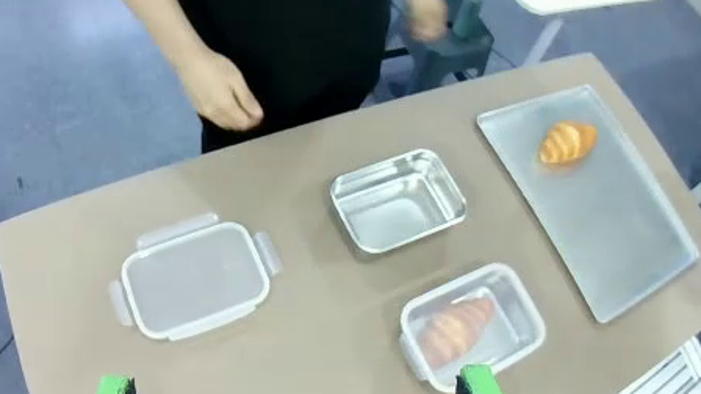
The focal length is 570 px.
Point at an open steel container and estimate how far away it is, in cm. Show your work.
Pixel: (399, 202)
Opposite edges: (383, 162), (413, 241)
Apparent span = √((413 − 383)² + (241 − 162)²) = 85 px
Actual span ≈ 12.6 cm
Depth = focal length × actual span ÷ apparent span = 570 × 12.6 ÷ 85 = 84.5 cm
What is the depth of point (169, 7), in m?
0.671
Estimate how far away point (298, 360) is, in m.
0.734
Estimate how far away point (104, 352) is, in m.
0.711
